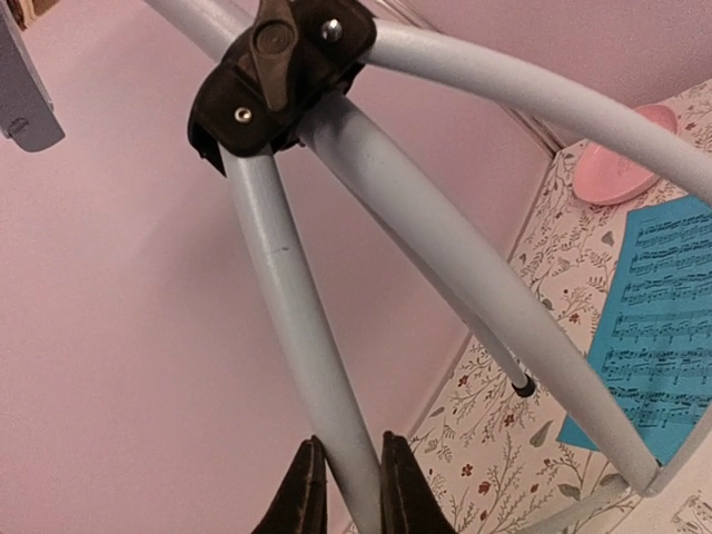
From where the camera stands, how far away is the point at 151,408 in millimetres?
446

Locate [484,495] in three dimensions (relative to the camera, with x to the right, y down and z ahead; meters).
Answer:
(0.131, 0.233, 0.314)

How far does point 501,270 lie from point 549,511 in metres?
0.286

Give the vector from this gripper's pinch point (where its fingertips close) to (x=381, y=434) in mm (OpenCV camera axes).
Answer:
(43, 211, 443)

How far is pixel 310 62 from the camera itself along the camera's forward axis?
77mm

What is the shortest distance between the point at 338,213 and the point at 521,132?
1.521 feet

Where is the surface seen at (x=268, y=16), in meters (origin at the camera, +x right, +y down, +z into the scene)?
(-0.019, -0.054, 0.071)

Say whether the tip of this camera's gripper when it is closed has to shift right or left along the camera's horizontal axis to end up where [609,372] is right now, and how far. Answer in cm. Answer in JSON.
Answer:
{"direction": "right", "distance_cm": 23.6}

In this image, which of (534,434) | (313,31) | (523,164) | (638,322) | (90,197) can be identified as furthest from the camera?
(523,164)

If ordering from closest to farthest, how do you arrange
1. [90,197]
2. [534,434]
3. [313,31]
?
[313,31] < [534,434] < [90,197]

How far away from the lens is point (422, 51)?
3.04 inches

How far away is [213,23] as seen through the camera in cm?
8.7

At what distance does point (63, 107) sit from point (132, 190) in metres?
0.200

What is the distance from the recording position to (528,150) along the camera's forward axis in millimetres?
729

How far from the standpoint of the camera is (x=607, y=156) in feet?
1.507

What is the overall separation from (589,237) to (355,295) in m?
0.337

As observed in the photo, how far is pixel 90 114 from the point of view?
0.459 m

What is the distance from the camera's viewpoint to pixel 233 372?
0.491 m

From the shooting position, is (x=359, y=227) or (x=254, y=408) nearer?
(x=254, y=408)

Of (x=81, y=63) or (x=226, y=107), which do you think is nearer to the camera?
(x=226, y=107)

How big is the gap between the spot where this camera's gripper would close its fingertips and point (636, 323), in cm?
32.9

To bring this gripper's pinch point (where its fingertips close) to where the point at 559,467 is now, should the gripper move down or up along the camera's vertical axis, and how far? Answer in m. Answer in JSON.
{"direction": "down", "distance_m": 0.130}

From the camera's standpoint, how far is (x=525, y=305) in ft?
0.307

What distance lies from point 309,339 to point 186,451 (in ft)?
1.607

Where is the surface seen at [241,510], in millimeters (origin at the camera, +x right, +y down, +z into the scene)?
(-161, 361, 455)

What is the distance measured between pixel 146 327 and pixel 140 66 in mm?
411

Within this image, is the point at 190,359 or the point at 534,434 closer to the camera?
the point at 534,434
